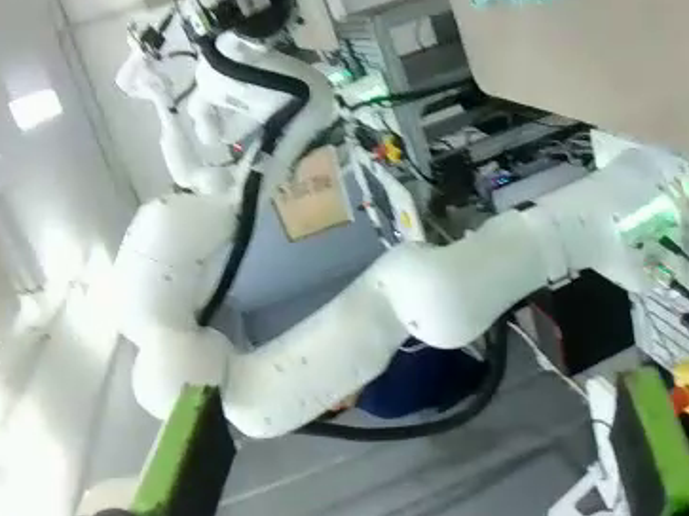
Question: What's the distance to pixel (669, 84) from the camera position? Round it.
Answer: 0.52 m.

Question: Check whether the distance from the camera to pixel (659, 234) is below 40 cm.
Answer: No.

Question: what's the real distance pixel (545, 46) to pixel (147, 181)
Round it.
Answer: 5.18 m.

